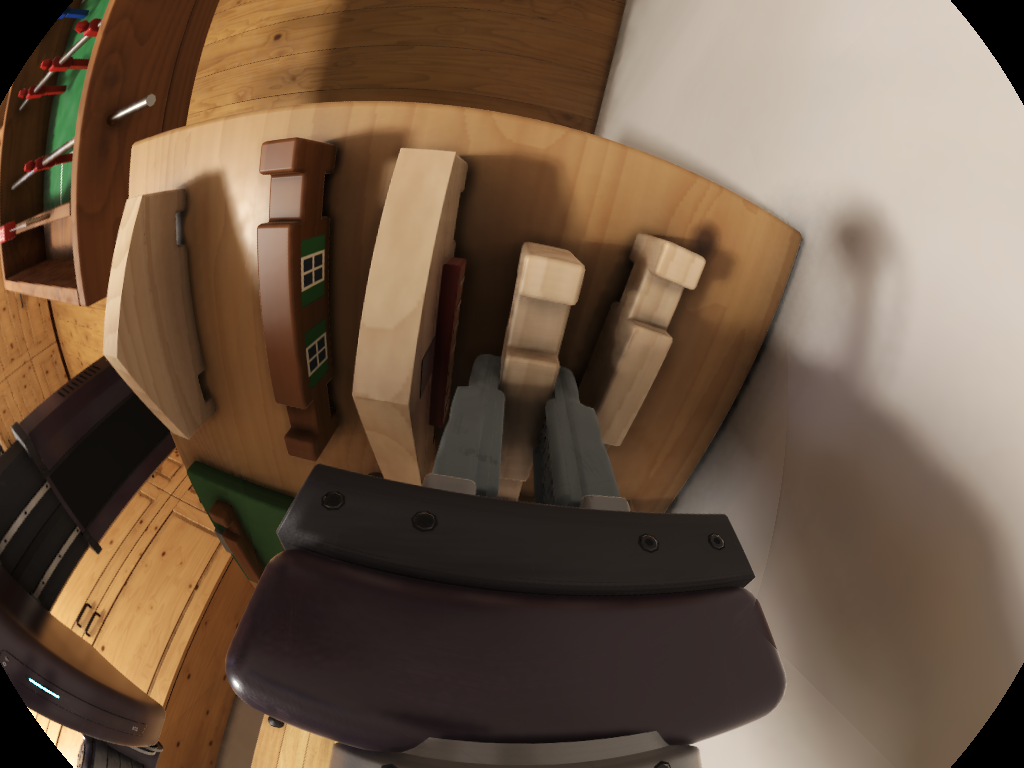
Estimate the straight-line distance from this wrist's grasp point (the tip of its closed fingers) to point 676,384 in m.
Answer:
0.095

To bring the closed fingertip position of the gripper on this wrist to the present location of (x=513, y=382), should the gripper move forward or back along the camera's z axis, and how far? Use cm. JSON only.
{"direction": "back", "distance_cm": 2.8}

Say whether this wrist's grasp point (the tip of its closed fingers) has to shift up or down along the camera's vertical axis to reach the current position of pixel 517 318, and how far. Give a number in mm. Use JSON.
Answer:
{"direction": "up", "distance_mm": 25}

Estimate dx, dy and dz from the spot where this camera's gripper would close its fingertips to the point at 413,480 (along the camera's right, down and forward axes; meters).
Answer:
(-0.051, 0.045, 0.009)

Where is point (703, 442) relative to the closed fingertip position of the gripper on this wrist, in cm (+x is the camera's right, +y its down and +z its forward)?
(12.3, 3.6, 5.2)

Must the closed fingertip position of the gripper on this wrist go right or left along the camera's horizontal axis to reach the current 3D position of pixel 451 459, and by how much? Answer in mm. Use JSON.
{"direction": "left", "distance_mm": 19}

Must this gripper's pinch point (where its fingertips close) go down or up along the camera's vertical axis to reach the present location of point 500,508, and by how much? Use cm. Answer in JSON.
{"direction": "down", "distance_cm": 2.2}

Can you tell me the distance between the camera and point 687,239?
145 mm

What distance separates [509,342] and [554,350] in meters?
0.017

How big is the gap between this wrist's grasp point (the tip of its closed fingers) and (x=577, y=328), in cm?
4.4

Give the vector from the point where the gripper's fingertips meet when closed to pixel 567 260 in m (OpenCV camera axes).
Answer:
(0.014, -0.041, -0.048)

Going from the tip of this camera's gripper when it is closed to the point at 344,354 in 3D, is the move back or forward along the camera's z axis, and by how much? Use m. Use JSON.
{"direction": "forward", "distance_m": 0.023}

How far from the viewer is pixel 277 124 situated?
11.3 centimetres

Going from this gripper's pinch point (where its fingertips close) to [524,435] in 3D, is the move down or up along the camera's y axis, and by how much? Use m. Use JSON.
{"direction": "down", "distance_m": 0.018}

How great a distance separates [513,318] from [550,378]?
0.082 feet

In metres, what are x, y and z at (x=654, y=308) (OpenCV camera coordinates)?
(0.059, -0.031, 0.136)

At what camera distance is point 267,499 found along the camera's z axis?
224mm

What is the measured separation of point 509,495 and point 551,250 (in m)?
0.114

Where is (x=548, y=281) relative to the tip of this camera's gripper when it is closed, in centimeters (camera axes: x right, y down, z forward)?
(0.8, -3.4, -4.7)

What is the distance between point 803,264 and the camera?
0.140m
